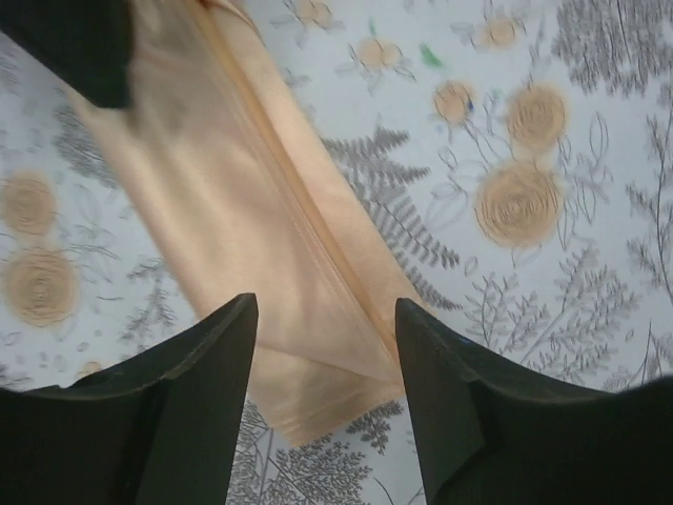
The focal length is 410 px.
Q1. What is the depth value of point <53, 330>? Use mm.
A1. 205 millimeters

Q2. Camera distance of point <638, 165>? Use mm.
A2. 191 millimeters

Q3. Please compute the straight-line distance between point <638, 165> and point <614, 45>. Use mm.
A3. 56 millimeters

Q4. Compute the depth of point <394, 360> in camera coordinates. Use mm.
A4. 186 millimeters

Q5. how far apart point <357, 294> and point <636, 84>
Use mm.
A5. 162 millimeters

